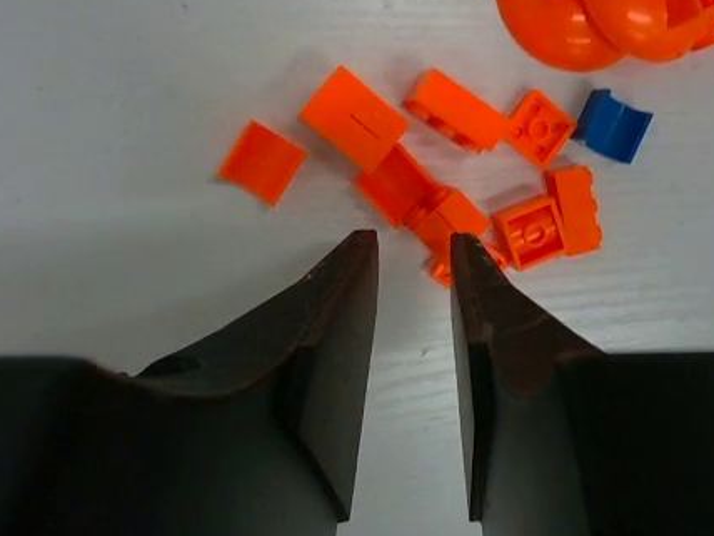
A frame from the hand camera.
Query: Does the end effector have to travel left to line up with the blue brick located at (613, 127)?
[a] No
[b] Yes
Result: [a]
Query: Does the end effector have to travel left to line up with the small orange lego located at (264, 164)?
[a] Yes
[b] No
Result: [a]
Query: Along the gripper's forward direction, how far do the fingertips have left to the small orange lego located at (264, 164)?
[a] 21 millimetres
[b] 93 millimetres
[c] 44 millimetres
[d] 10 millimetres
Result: [a]
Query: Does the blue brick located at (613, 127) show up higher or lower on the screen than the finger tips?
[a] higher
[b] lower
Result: [a]
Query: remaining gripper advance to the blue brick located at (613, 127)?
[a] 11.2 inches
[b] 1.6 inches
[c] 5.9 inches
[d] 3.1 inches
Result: [b]
